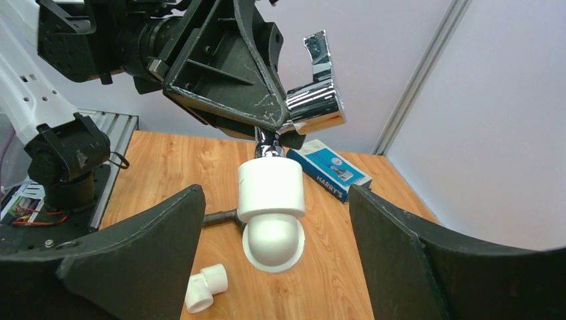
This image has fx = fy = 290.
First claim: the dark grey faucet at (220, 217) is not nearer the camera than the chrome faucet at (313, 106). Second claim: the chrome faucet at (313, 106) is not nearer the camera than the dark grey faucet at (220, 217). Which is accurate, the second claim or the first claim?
the first claim
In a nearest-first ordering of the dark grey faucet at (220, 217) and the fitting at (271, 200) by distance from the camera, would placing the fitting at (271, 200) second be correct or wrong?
wrong
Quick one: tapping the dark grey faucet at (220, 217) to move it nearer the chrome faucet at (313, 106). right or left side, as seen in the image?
left
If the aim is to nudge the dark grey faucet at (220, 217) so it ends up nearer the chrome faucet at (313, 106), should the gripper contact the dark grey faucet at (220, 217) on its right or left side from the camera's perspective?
left
